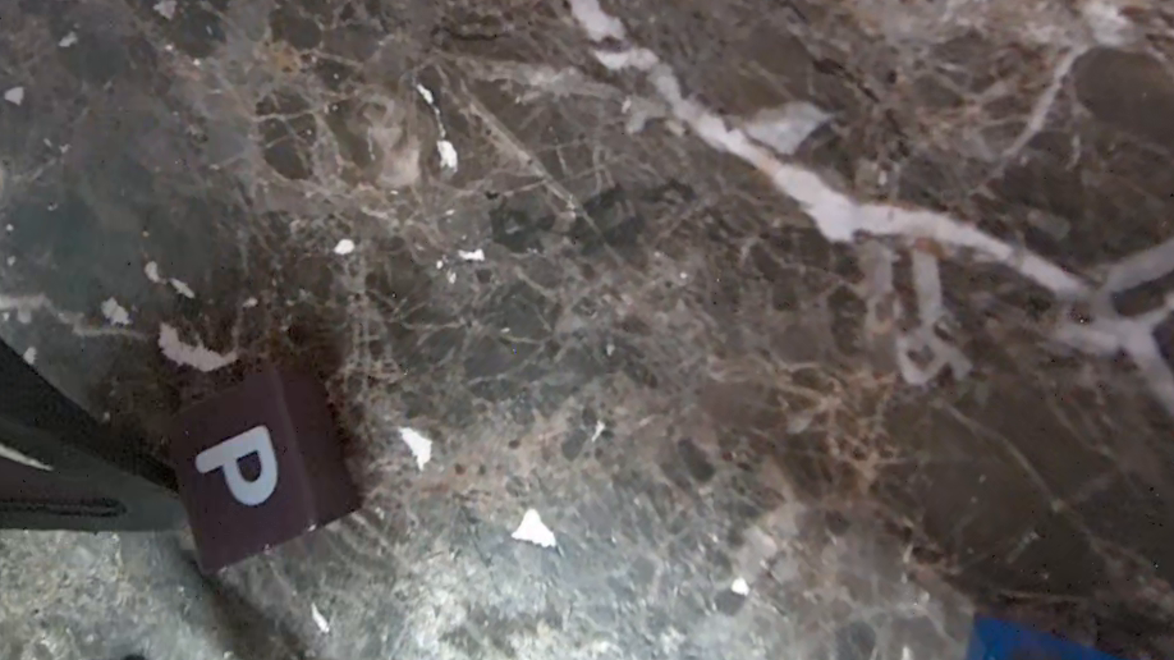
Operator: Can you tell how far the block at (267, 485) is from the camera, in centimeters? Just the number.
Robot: 17.2
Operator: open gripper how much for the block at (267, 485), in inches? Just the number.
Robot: 1.4
